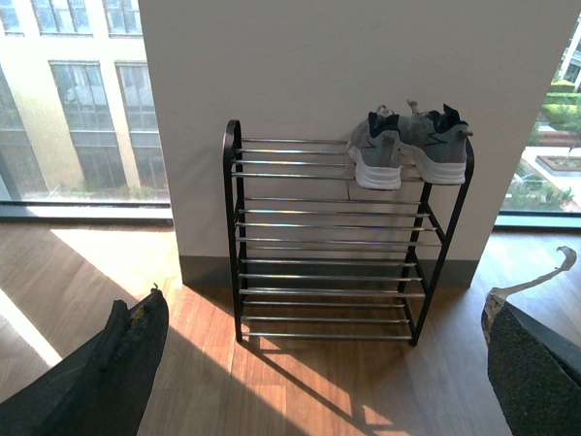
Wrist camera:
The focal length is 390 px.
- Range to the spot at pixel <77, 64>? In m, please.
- Approximately 1.285 m
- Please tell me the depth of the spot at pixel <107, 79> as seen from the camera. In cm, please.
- Approximately 130.4 cm
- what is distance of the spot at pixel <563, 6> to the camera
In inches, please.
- Approximately 27.9 in
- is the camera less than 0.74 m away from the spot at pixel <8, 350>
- No
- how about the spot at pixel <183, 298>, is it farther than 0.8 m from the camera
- Yes
